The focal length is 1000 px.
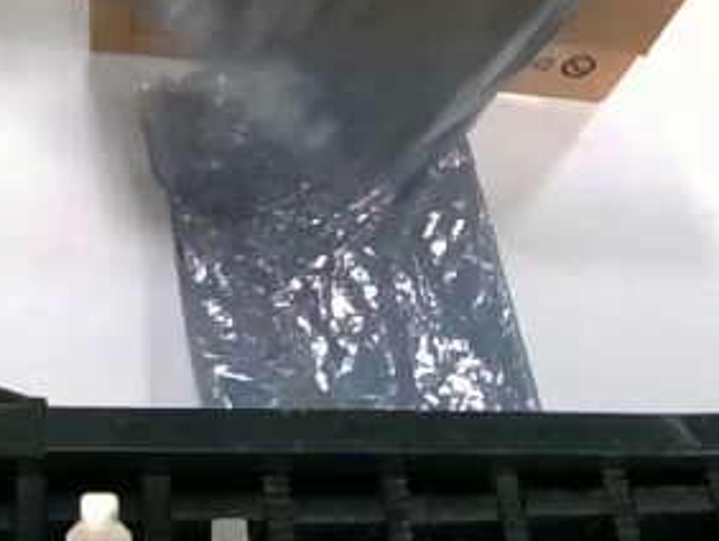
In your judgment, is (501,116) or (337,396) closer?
(337,396)

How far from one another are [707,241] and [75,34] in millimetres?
375

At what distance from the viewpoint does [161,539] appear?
0.995ft

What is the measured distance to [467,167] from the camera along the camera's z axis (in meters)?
0.55

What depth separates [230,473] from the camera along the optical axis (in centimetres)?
31.5

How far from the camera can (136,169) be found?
0.52m

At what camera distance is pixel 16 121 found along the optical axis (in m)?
0.51

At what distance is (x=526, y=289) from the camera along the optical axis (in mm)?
544

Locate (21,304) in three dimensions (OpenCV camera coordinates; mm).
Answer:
(-162, 17, 465)

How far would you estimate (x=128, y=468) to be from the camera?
1.002 ft

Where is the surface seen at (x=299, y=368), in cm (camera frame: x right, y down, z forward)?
(-2.9, 4.5, 46.8)

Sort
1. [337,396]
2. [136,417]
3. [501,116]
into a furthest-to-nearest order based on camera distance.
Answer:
[501,116], [337,396], [136,417]

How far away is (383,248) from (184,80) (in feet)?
0.47

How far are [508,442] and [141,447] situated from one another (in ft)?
0.39

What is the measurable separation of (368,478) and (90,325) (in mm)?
196

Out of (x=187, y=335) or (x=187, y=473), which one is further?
(x=187, y=335)

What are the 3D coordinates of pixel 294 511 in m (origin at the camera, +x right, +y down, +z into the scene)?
(-0.022, 0.077, 0.327)

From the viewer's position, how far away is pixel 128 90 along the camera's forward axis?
1.762 ft

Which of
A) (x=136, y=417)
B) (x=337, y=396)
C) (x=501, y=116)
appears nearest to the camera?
(x=136, y=417)

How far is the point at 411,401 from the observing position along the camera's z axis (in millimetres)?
471

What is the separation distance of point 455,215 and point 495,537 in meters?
0.22

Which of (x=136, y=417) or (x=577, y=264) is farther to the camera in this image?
(x=577, y=264)

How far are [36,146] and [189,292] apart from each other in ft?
0.39
